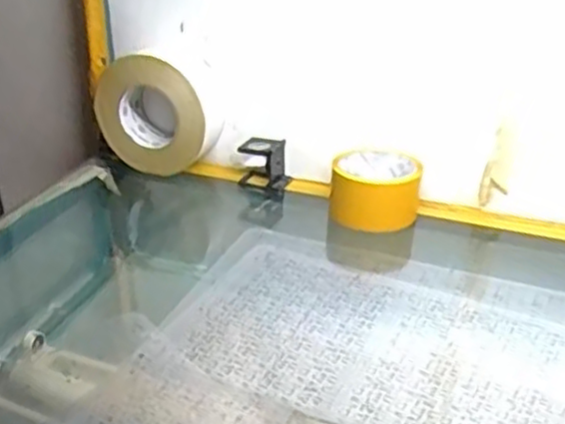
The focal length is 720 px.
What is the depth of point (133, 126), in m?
0.84
